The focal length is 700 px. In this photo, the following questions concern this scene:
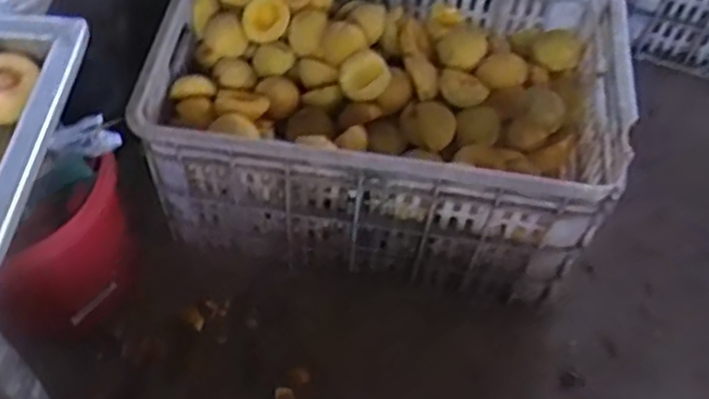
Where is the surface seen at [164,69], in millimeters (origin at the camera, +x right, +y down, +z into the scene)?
(-229, -156, 824)

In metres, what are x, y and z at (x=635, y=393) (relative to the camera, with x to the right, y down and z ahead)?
(0.367, 0.260, 1.006)

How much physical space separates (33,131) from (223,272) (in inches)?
19.18

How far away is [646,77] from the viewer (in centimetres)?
134.1

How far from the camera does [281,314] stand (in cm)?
100.0

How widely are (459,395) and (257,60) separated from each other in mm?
539

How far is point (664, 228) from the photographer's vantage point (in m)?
1.038

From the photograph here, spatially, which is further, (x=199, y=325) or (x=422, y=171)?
(x=199, y=325)

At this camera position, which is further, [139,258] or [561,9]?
[561,9]

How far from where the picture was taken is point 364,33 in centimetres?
92.7

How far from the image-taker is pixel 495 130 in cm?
92.2

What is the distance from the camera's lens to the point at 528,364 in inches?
38.70

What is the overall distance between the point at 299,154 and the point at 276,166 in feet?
0.123

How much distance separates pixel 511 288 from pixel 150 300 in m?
0.470

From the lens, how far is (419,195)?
786 millimetres

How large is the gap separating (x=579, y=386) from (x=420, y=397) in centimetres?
20.8

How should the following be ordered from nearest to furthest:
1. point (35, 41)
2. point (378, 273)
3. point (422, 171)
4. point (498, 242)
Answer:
point (35, 41)
point (422, 171)
point (498, 242)
point (378, 273)

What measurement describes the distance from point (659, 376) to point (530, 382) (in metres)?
0.168

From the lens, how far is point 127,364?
0.908m

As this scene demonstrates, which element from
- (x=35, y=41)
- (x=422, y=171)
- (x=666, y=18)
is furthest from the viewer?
(x=666, y=18)

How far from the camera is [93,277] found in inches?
34.82

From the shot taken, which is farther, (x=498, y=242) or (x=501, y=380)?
(x=501, y=380)

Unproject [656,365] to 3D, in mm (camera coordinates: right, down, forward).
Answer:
(395, 222, 1010)
